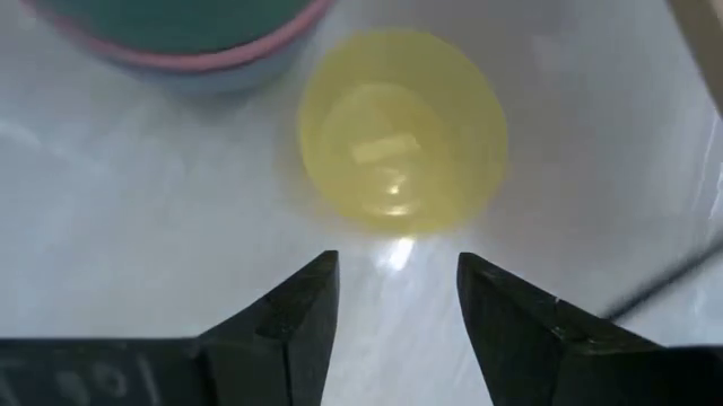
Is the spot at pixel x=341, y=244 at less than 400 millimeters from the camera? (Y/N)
Y
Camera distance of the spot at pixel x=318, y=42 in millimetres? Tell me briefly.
The camera is 244 millimeters from the spot at pixel x=318, y=42.
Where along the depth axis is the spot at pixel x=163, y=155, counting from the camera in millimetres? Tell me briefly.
About 216 millimeters from the camera.
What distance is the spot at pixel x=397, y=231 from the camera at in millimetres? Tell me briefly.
Roughly 240 millimeters from the viewpoint.
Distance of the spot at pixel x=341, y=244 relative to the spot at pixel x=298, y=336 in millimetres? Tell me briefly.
About 167 millimeters, straight-line.
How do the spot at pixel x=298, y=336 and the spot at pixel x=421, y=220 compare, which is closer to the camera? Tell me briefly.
the spot at pixel x=298, y=336
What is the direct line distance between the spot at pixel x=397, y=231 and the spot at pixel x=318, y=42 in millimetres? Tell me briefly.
Roughly 137 millimeters in a straight line.
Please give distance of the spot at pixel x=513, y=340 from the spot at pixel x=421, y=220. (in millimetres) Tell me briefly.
That's roughly 174 millimeters.
